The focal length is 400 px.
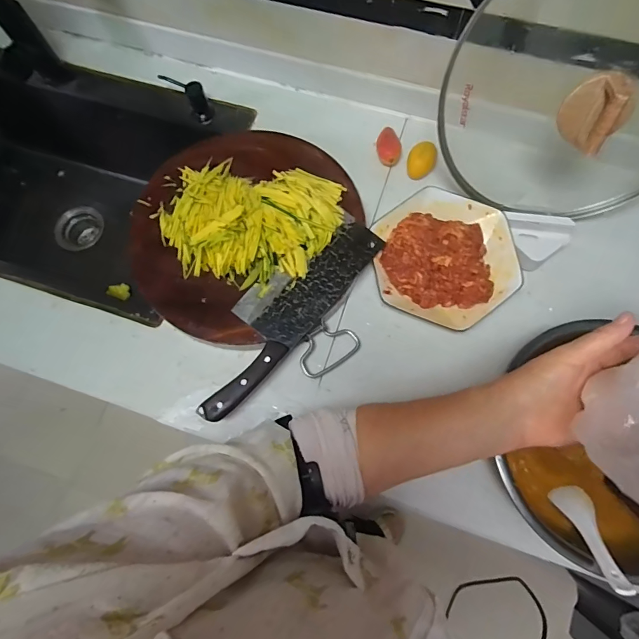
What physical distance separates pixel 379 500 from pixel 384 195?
2.989 feet

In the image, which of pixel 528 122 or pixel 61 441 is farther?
pixel 61 441

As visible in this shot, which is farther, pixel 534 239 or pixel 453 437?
pixel 534 239

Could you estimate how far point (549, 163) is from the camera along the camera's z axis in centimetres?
61.6

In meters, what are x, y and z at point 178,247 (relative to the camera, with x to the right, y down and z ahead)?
(-0.191, -0.097, 0.546)

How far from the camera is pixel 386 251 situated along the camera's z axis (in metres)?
0.557

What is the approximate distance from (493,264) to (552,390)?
281mm

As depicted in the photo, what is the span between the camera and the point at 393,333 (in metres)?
0.569

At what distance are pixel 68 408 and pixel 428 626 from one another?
127.2 cm

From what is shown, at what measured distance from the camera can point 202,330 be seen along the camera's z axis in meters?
0.521

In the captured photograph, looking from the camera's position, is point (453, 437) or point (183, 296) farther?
point (183, 296)

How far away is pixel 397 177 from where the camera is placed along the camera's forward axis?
0.635 metres

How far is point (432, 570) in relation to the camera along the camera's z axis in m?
1.131

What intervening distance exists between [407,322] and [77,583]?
47.6 cm

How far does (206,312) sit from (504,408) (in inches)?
14.54

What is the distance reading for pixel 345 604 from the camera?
8.71 inches

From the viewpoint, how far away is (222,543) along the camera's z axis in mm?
232

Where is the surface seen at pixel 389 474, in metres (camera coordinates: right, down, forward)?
(0.058, 0.128, 0.334)

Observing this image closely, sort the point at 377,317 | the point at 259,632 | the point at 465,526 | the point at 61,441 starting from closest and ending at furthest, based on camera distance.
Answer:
the point at 259,632, the point at 465,526, the point at 377,317, the point at 61,441

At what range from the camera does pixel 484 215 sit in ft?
1.875

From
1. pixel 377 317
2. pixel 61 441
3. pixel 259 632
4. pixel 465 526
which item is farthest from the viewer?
pixel 61 441

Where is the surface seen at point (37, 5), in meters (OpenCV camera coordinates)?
(-0.474, -0.528, 0.680)

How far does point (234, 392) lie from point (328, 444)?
0.658 feet
